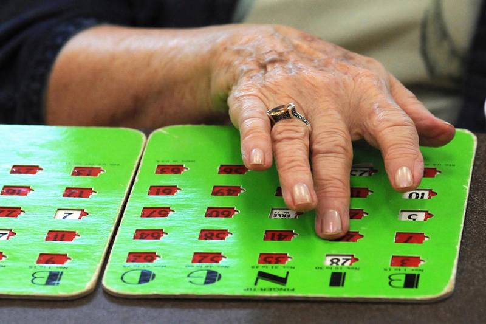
Tip to tip, the silver ring at (286, 113) measures about 24 millimetres.
In this image, the depth of the second green bingo card at (276, 241) is roughly 521 millimetres.
